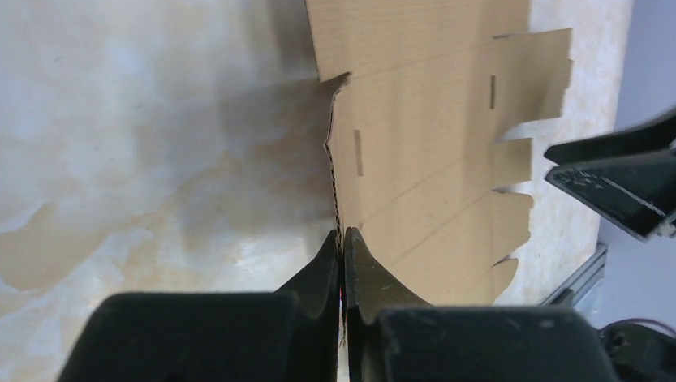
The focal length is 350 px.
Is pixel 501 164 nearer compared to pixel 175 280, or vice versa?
pixel 175 280

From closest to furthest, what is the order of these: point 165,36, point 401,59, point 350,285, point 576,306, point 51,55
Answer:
point 350,285, point 51,55, point 165,36, point 401,59, point 576,306

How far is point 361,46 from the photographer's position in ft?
0.660

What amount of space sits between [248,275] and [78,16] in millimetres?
134

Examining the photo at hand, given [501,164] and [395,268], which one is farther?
[501,164]

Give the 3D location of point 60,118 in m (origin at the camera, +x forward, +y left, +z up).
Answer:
(0.130, 0.102, 0.027)

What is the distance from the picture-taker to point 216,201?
0.567ft

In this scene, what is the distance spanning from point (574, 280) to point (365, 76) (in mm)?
605

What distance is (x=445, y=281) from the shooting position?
1.034 ft

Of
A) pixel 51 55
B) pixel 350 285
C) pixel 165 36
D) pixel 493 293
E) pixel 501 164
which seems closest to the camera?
pixel 350 285

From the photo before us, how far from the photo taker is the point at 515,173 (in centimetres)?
35.9

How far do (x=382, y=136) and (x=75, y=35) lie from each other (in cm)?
16.2

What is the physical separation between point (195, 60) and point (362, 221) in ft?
0.438

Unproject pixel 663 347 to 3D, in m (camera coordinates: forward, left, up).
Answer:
(0.414, -0.395, -0.190)

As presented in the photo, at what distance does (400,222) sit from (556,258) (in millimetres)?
394

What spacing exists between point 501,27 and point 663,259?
24.93 inches

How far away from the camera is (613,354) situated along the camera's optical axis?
43.0cm

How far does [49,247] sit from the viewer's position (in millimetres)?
134

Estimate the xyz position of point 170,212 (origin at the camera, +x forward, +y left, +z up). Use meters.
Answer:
(0.160, 0.076, -0.010)

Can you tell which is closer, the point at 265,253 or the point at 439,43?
the point at 265,253

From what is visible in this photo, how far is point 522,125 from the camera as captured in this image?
0.372 m

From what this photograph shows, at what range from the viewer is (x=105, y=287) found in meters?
0.148

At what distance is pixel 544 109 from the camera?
372 mm
